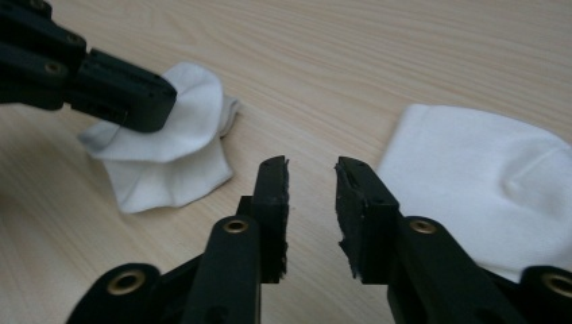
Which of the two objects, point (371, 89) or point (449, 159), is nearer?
point (449, 159)

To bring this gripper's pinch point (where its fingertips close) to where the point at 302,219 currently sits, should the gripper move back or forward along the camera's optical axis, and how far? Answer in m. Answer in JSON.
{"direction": "forward", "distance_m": 0.039}

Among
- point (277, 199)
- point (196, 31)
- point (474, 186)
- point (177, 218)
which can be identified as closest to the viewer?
point (277, 199)

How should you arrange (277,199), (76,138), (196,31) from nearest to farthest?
1. (277,199)
2. (76,138)
3. (196,31)

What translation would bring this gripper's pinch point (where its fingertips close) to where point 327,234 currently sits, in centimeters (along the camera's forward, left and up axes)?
(3.3, -1.2, -2.7)

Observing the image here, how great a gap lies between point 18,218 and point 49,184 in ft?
0.076

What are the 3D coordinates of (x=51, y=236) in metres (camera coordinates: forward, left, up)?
(0.157, 0.126, -0.040)

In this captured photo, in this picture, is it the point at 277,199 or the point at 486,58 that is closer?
the point at 277,199

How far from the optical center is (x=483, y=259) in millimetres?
116

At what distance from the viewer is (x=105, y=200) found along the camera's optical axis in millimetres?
167

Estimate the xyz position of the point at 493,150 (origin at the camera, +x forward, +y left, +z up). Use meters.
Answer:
(0.143, -0.102, 0.006)

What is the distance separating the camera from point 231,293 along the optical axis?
0.167 ft

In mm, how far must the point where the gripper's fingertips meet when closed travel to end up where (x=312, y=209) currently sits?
45

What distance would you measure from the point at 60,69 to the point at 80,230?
89 mm

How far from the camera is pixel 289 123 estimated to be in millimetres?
189

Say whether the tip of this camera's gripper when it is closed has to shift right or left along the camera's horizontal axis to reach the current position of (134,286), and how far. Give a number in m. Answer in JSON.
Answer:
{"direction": "left", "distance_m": 0.038}

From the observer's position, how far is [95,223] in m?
0.160

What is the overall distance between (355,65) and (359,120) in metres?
0.055

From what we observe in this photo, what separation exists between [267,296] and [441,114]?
0.422 ft

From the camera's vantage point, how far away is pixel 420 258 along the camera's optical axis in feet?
0.190

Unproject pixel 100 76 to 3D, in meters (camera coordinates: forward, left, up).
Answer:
(0.124, 0.079, 0.037)

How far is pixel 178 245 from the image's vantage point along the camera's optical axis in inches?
5.86

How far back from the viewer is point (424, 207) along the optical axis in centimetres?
13.3

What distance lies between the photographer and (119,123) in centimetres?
13.6

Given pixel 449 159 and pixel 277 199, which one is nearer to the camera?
pixel 277 199

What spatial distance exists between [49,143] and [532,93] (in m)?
0.320
